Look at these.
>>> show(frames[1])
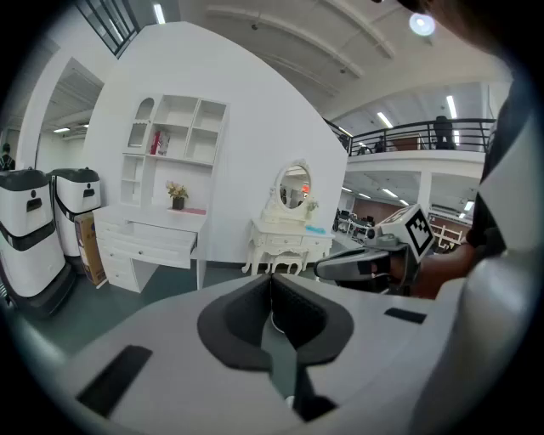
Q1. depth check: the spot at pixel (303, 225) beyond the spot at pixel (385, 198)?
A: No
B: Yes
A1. A

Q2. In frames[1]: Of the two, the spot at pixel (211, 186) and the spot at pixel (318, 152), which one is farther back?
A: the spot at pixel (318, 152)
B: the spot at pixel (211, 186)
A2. A

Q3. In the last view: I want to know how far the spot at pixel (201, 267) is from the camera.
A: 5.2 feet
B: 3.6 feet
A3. B

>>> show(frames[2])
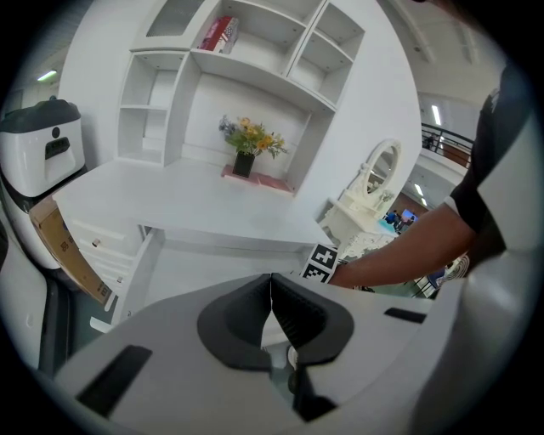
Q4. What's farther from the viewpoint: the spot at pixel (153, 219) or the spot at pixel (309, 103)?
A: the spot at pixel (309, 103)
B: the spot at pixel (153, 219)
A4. A

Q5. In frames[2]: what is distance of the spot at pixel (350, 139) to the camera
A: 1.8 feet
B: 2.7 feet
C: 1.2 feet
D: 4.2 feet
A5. B

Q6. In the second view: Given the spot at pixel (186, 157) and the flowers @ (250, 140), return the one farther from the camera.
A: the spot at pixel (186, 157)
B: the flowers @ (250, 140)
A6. A

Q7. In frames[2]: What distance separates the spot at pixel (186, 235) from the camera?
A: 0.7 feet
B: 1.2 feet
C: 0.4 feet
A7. B

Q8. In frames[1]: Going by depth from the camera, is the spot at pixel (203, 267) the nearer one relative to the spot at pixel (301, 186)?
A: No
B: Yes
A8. B

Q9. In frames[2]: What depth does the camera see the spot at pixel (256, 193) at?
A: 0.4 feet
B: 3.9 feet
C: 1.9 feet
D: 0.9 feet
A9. C

